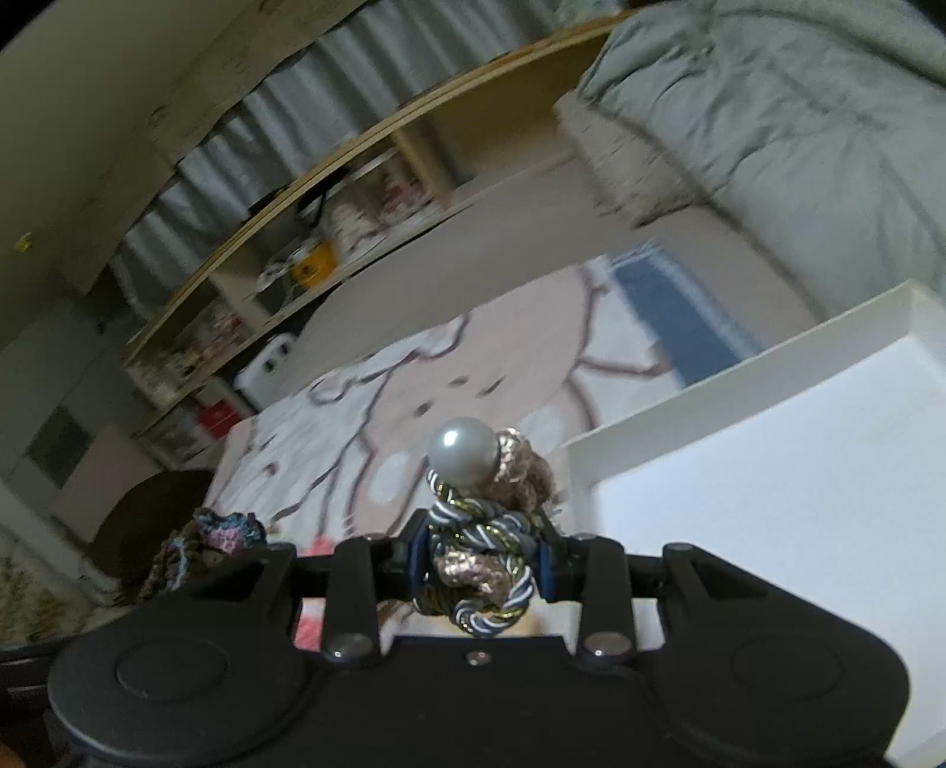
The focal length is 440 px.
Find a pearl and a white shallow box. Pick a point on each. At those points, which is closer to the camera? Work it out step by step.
Pearl: pixel (465, 446), depth ≈ 10.3 cm
White shallow box: pixel (799, 465), depth ≈ 23.4 cm
Depths: 10.3 < 23.4
Closer to the camera: pearl
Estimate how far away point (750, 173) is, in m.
0.378
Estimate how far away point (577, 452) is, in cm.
30.2
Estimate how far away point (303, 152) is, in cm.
114.7
